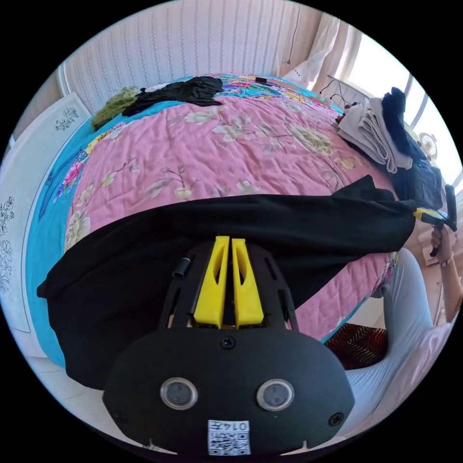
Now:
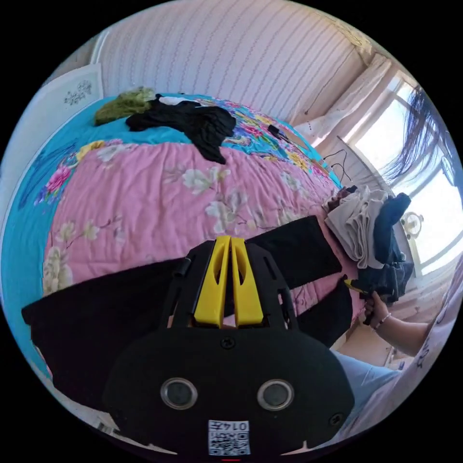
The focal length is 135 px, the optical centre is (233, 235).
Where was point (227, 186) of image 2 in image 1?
[228, 114]
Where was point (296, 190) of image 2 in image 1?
[299, 111]
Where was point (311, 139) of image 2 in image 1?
[303, 84]
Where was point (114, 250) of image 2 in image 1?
[131, 179]
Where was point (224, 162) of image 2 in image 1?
[220, 104]
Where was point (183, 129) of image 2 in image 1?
[176, 98]
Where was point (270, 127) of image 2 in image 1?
[257, 79]
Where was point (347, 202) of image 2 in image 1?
[351, 111]
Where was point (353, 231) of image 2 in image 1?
[368, 132]
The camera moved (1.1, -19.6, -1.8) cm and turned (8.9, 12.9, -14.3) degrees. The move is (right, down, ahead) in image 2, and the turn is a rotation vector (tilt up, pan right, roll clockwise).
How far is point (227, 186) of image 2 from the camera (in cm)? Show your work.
Match in image 1: (228, 114)
Lens distortion: too large to triangulate
Depth ≈ 43.6 cm
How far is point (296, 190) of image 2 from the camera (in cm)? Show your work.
Match in image 1: (299, 111)
Lens distortion: too large to triangulate
Depth ≈ 58.4 cm
